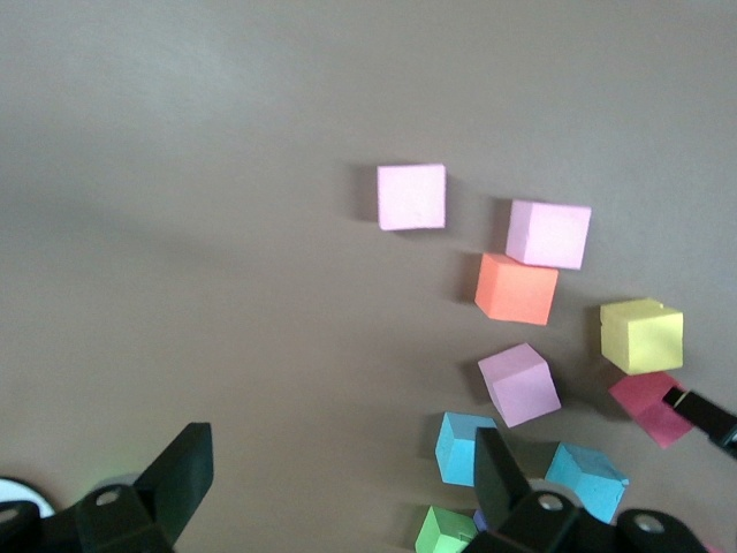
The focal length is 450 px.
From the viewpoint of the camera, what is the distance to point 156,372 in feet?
1.76

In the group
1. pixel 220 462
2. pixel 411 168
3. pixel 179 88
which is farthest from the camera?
pixel 220 462

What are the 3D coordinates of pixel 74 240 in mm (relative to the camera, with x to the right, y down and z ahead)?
(-335, -47, 498)

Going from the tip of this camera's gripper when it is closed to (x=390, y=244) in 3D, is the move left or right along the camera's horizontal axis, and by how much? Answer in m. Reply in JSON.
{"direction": "right", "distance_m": 0.032}

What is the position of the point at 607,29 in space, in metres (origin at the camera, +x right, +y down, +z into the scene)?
(0.244, -0.262, 0.459)

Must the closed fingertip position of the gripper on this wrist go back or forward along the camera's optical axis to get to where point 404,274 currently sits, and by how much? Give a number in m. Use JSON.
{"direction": "forward", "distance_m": 0.351}

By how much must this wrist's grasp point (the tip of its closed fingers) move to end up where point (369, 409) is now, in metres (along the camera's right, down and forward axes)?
(0.007, 0.097, 0.390)

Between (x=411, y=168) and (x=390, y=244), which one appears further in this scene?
(x=390, y=244)

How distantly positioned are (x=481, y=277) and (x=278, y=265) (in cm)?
23.3

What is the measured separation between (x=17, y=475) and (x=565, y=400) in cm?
70.2

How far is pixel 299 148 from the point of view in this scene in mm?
481

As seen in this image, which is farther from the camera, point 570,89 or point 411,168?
point 570,89

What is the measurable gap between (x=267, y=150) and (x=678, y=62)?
44.6cm

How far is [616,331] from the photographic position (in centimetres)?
50.2

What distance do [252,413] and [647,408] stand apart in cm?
46.2

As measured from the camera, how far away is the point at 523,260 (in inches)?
17.87

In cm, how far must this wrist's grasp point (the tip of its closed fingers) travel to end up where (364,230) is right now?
35.9

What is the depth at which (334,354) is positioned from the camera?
53.6cm

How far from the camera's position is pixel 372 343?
0.53 metres

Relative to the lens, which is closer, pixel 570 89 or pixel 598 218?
pixel 570 89

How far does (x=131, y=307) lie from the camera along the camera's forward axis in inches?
20.38

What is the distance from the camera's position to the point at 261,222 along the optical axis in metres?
0.50

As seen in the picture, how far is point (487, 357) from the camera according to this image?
0.54 metres

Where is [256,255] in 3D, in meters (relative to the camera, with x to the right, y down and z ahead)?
(-0.131, -0.030, 0.507)

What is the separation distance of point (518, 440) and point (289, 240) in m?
0.38

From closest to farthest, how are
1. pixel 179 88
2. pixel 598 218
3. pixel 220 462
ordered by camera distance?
pixel 179 88 < pixel 598 218 < pixel 220 462

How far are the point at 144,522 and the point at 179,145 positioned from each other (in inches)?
18.15
